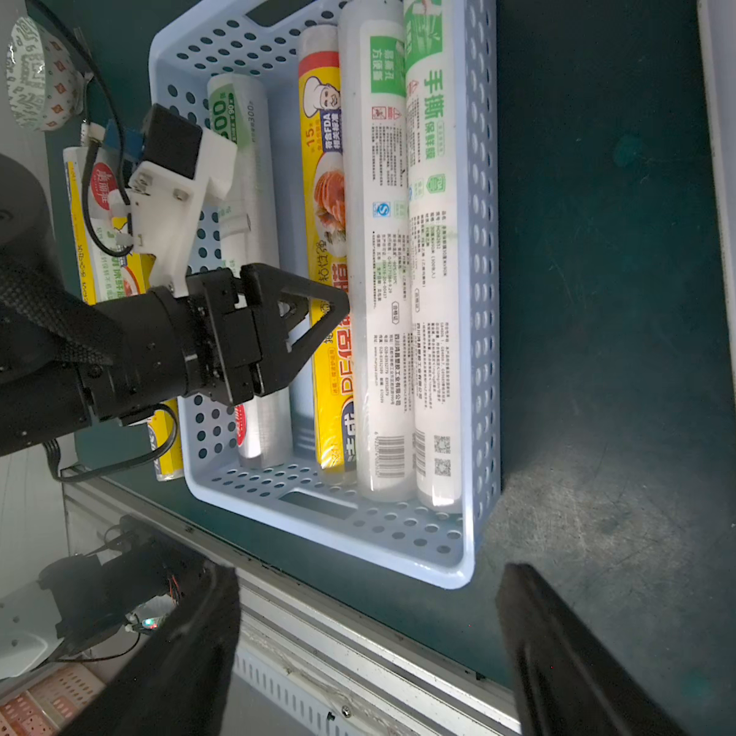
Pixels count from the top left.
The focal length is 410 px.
> What is the current distance between the fingertips and the light blue basket seen at 419,543?
A. 32.8 centimetres B. 16.2 centimetres
B
